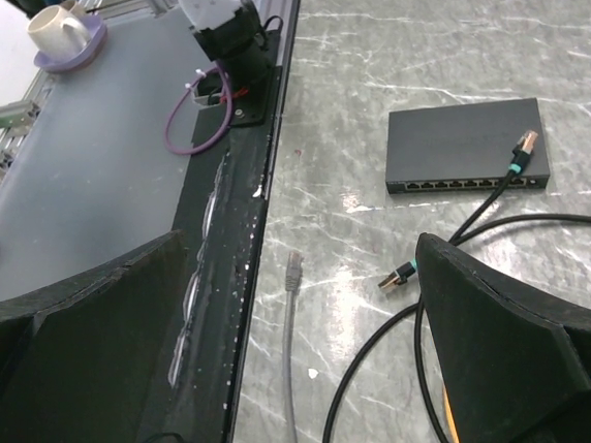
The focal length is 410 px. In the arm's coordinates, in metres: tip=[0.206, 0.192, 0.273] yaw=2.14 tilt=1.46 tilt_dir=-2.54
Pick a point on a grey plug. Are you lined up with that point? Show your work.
Grey plug: at (293, 262)
Where the gripper would land if lowered vertically: (394, 369)
Gap right in the image ≈ -0.097 m
Gap up in the image ≈ 0.111 m
Image right, in the arm's axes = (cos(yaw), sin(yaw)) = (cos(2.14), sin(2.14)) = (-0.539, 0.842)
Image up, in the arm's axes = (-sin(yaw), cos(yaw)) = (-0.842, -0.539)
Move = gap right · image right + gap up · image up = -0.097 · (-0.539, 0.842) + 0.111 · (-0.842, -0.539) = (-0.041, -0.142) m
Goal = tip + move = (0.206, 0.192) + (-0.041, -0.142) = (0.165, 0.050) m
Distance to move = √((-0.041)² + (-0.142)²) = 0.148 m
Lined up (within 0.02 m)? 0.148 ≥ 0.02, so no
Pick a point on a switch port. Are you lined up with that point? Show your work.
Switch port: at (466, 184)
Where the gripper would land if lowered vertically: (394, 369)
Gap right in the image ≈ 0.092 m
Gap up in the image ≈ 0.171 m
Image right, in the arm's axes = (cos(yaw), sin(yaw)) = (cos(2.14), sin(2.14)) = (-0.539, 0.842)
Image up, in the arm's axes = (-sin(yaw), cos(yaw)) = (-0.842, -0.539)
Move = gap right · image right + gap up · image up = 0.092 · (-0.539, 0.842) + 0.171 · (-0.842, -0.539) = (-0.194, -0.015) m
Goal = tip + move = (0.206, 0.192) + (-0.194, -0.015) = (0.012, 0.177) m
Distance to move = √((-0.194)² + (-0.015)²) = 0.195 m
Lined up (within 0.02 m)? 0.195 ≥ 0.02, so no
